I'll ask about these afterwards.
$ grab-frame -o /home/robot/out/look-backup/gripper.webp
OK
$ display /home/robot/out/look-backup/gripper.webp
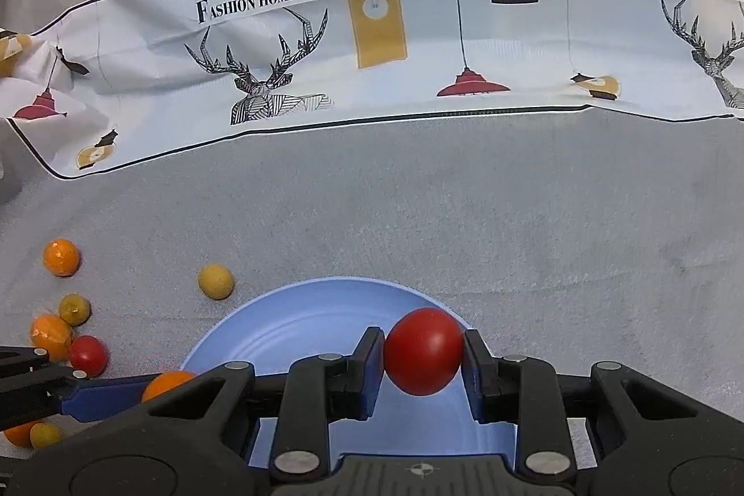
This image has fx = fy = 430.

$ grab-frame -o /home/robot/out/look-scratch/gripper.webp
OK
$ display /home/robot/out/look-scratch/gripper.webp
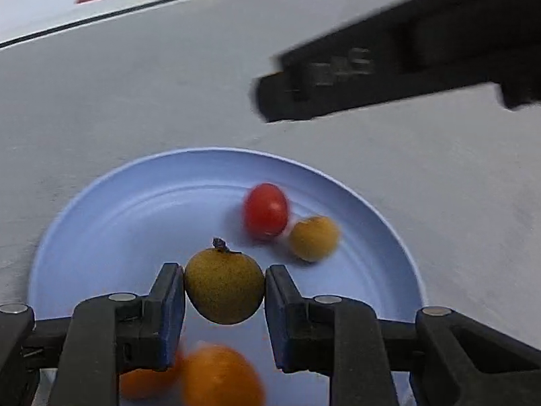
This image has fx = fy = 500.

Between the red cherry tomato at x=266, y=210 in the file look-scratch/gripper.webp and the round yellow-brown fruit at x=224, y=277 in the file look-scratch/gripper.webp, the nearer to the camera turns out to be the round yellow-brown fruit.
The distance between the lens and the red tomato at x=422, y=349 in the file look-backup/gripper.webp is 13.3 cm.
